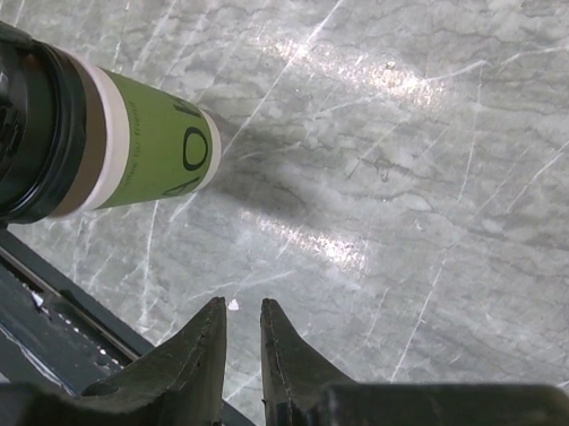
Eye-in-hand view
Say whether the arm needs to shift left or right to align with the black lid. Format: JSON

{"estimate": "left"}

what depth is the green paper cup at
(Unit: centimeters) Format: JSON

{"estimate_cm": 19.0}

how far left-right is the green paper cup relative to the hand
(Unit: centimeters) Format: JSON Positive means right.

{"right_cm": -8.8}

If the hand keeps moving straight where it points, how far until the fingertips are level with the black lid in centimeters? Format: JSON

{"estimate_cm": 8.5}

